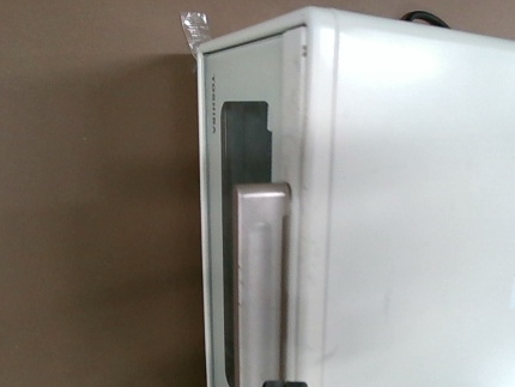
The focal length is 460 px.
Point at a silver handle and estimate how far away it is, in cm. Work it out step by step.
Location: (262, 205)
Edges: (234, 301), (283, 301)
Size in pixels = 283 − 234 = 49 px
Real size ≈ 2.6 cm
Distance = focal length × real size / size in pixels = 460 × 2.6 / 49 = 24.4 cm
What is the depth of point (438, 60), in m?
0.241
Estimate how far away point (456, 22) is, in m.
0.516
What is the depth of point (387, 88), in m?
0.229
